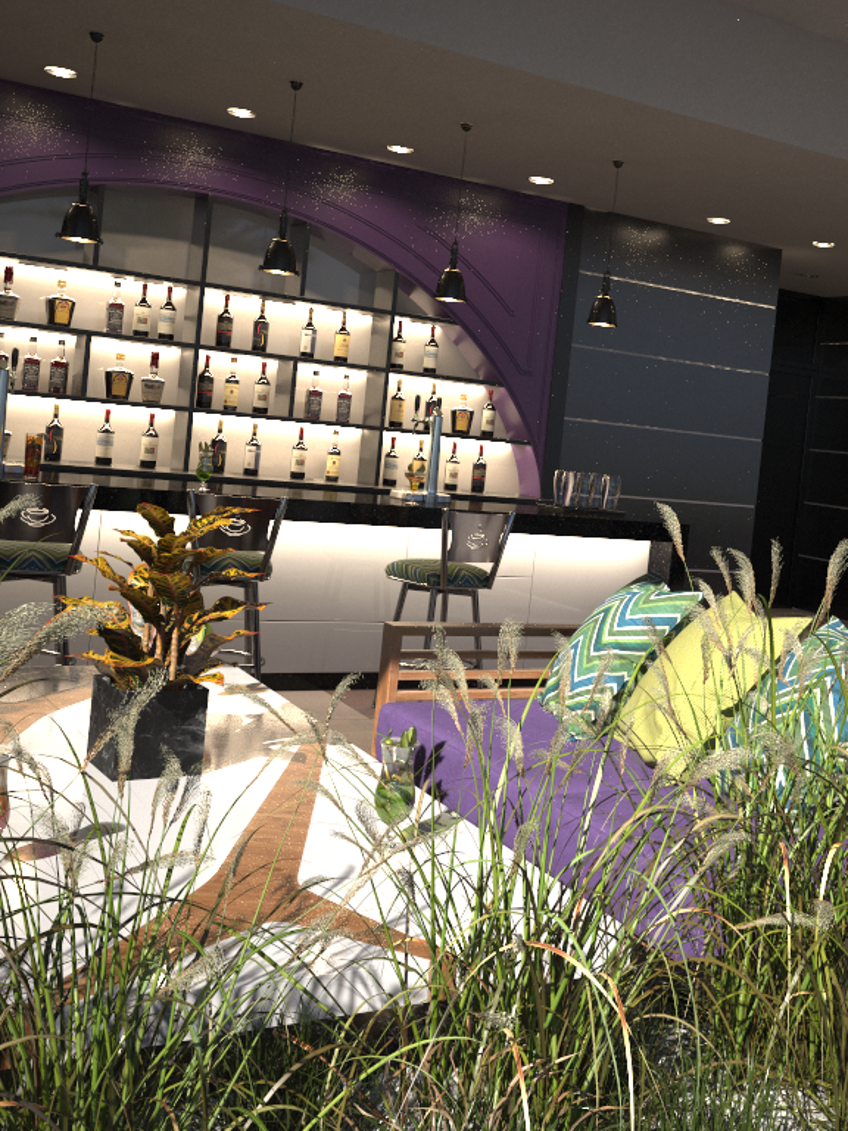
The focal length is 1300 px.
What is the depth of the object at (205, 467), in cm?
565.8
